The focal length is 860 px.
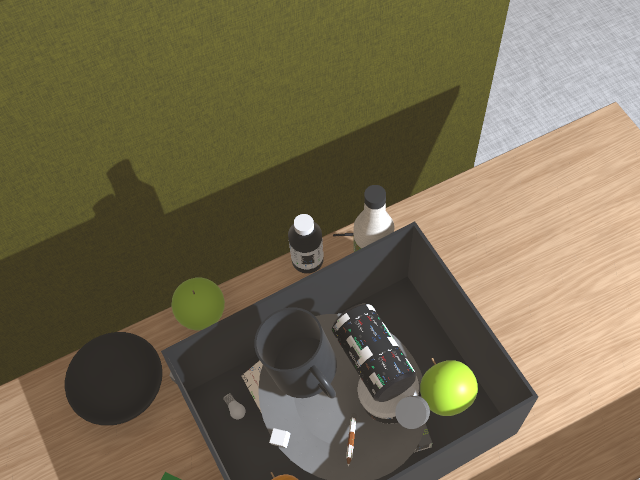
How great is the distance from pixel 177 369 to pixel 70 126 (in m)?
0.487

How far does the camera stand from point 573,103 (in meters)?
2.479

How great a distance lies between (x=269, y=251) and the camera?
6.993 ft

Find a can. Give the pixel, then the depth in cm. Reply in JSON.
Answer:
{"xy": [373, 352], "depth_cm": 113.4}

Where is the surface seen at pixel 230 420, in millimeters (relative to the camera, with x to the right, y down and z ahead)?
(-133, 268, 1279)

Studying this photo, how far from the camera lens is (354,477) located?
1.149 metres

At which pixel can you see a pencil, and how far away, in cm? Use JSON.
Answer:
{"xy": [351, 438], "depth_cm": 116.2}

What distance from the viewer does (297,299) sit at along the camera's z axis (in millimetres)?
1235

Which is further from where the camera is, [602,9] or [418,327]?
[602,9]

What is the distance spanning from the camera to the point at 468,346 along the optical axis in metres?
1.260

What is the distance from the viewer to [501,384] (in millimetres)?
1203

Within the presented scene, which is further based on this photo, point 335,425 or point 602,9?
point 602,9

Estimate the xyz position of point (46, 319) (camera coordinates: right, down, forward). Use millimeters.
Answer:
(-603, 175, 1901)

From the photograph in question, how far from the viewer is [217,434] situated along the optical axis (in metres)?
1.270

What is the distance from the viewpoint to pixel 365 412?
1.207 m

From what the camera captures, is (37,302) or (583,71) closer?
(37,302)

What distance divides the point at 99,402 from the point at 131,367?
0.229 ft

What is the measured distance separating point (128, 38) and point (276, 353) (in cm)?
55.0

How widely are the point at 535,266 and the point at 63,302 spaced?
1.035 meters
